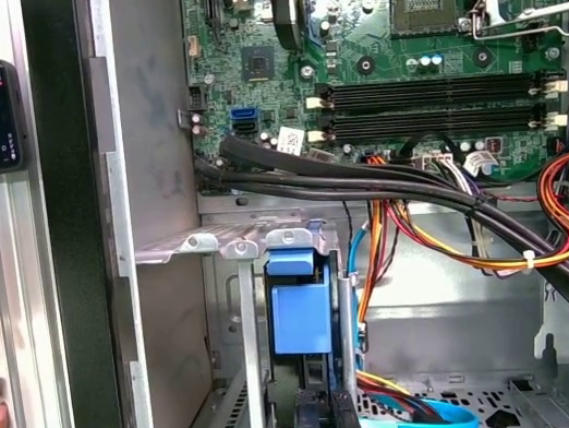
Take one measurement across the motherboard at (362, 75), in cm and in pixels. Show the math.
True size ≈ 24.3 cm
Endpoints: (188, 75), (561, 75)
Apparent size = 561 - 188 = 373 px
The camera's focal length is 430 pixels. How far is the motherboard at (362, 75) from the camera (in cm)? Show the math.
Depth = focal length * true size / apparent size = 430 * 24.3 / 373 = 28.0 cm
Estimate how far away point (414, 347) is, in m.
0.33
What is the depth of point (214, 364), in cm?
32.9
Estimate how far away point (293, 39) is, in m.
0.24
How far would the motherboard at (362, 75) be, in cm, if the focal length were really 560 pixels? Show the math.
Depth = focal length * true size / apparent size = 560 * 24.3 / 373 = 36.5 cm
